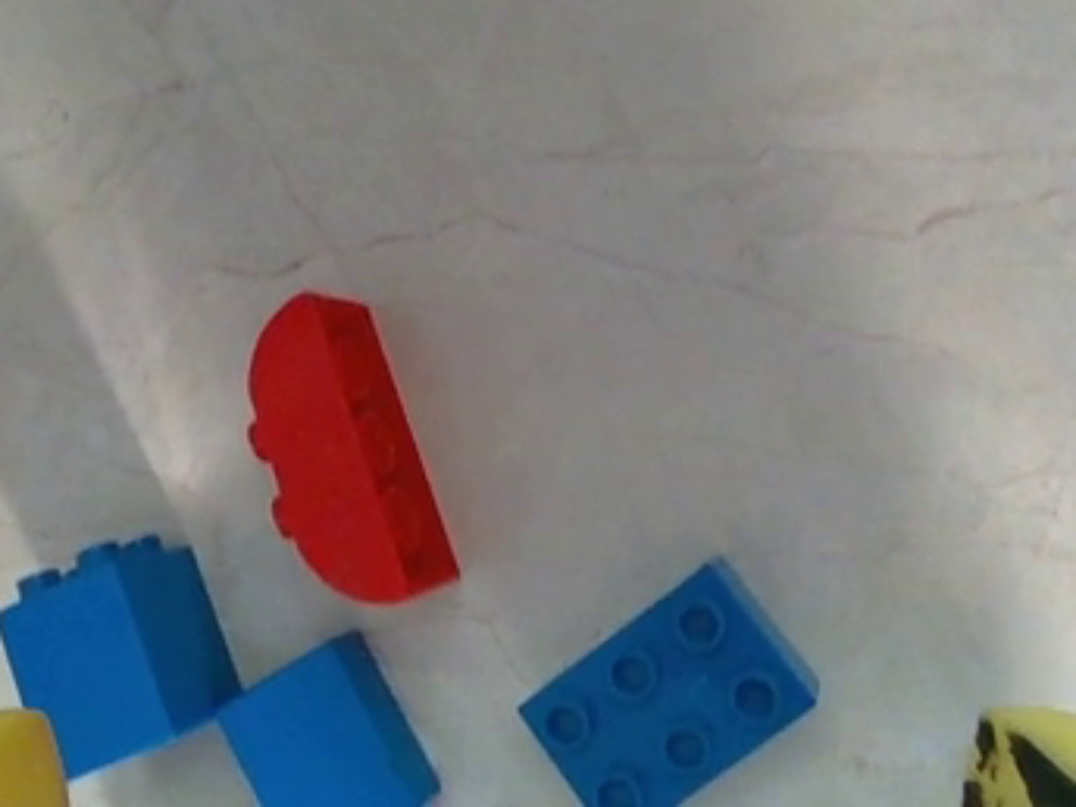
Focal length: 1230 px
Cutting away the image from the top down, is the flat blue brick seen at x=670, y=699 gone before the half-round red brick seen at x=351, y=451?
no
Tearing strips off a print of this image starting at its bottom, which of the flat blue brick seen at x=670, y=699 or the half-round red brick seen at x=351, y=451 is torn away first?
the flat blue brick
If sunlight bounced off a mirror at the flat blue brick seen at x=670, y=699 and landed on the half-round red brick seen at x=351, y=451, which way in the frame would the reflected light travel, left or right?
left
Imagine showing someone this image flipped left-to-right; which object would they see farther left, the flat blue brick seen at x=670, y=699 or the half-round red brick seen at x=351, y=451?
the flat blue brick
